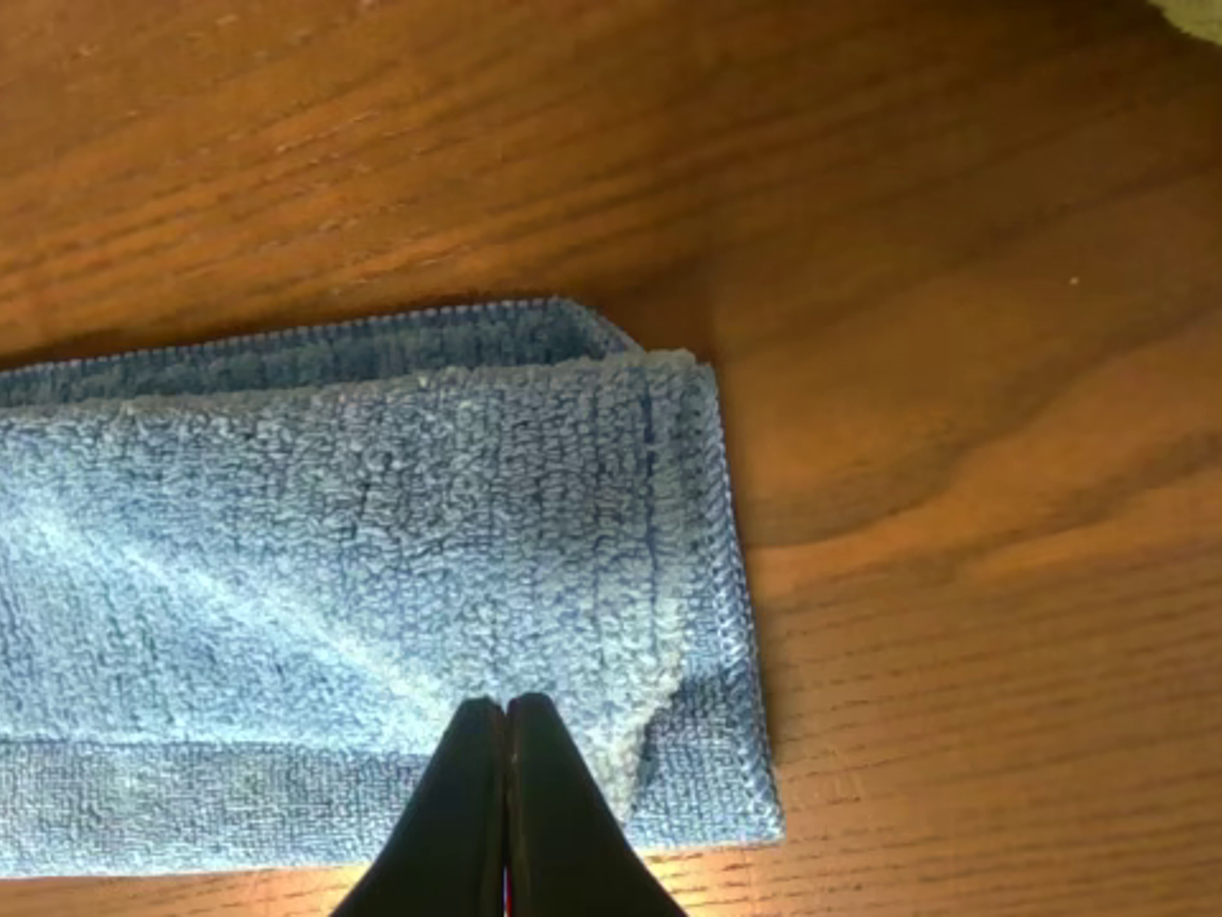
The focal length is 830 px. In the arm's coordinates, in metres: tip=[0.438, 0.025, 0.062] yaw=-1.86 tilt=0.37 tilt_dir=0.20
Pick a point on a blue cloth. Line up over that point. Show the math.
Blue cloth: at (113, 597)
Where the gripper would land: (542, 636)
Gap right in the picture ≈ -0.085 m
Gap up in the picture ≈ 0.001 m
Picture right, in the arm's axes = (cos(yaw), sin(yaw)) = (cos(-1.86), sin(-1.86)) = (-0.285, -0.958)
Picture up, in the arm's axes = (-sin(yaw), cos(yaw)) = (0.958, -0.285)
Move = gap right · picture right + gap up · picture up = -0.085 · (-0.285, -0.958) + 0.001 · (0.958, -0.285) = (0.025, 0.081) m
New position = tip + move = (0.438, 0.025) + (0.025, 0.081) = (0.463, 0.106) m
Distance to move = √(0.025² + 0.081²) = 0.085 m
Already lined up (within 0.02 m)? 0.085 ≥ 0.02, so no
